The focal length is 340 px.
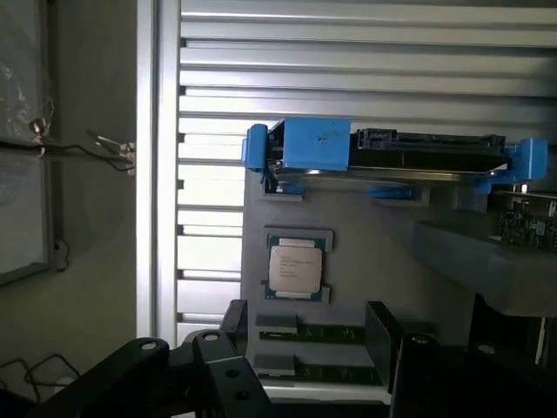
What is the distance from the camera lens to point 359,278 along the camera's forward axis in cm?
29.1

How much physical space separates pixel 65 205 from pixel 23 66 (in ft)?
1.385

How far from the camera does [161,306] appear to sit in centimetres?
30.7

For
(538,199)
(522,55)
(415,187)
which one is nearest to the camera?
(538,199)

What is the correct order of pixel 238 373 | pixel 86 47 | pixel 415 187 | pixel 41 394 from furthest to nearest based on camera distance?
pixel 41 394 → pixel 86 47 → pixel 415 187 → pixel 238 373

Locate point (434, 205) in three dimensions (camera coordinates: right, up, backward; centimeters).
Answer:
(13.1, 0.7, -28.6)

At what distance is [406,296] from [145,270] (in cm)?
22.7

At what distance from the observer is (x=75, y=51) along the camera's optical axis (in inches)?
42.12

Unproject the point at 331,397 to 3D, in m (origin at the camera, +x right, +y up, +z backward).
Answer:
(0.046, -0.158, -0.291)

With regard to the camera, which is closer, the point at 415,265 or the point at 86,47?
the point at 415,265

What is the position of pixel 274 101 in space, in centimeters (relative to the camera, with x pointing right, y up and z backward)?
(-0.3, 9.5, -29.1)

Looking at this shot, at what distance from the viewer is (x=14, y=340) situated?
1176 millimetres

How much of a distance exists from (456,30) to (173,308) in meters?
0.340

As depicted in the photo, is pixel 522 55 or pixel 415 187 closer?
pixel 415 187

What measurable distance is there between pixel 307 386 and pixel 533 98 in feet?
1.009

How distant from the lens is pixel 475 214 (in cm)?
27.9

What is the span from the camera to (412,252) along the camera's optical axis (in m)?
0.287

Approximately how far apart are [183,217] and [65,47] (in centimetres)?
110.2

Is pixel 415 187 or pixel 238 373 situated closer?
pixel 238 373

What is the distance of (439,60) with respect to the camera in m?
0.285

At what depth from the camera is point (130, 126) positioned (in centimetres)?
107.8

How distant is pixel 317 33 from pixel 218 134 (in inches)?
4.68

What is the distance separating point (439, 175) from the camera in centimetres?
14.2
